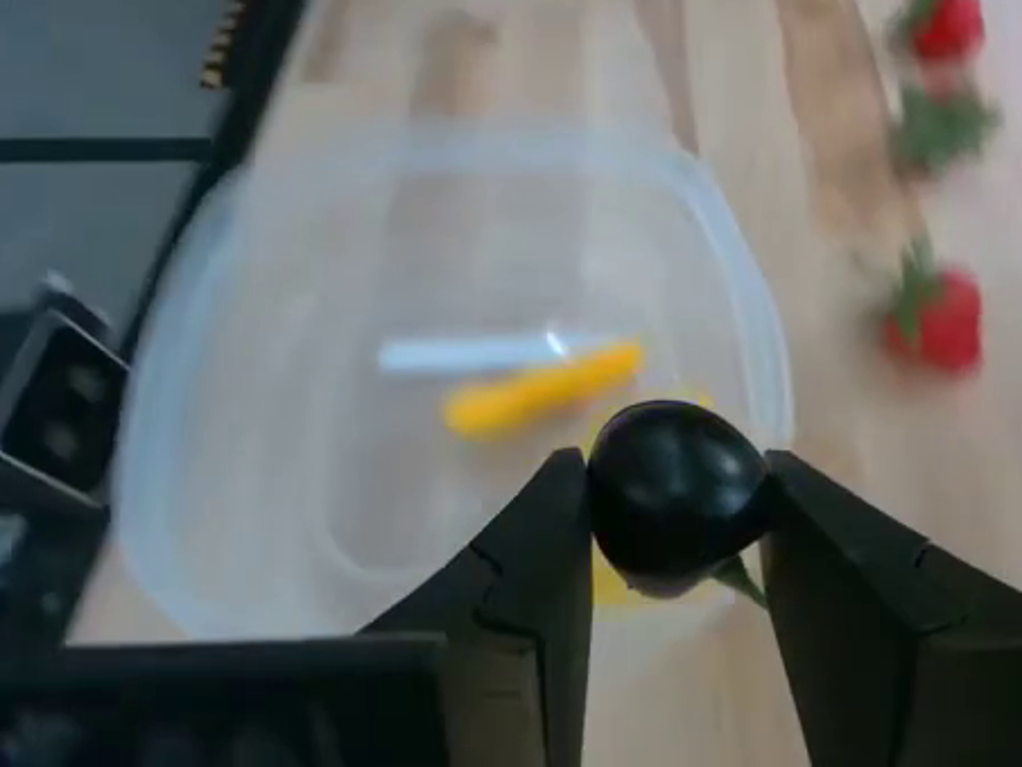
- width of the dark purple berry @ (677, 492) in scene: 1.0 inches
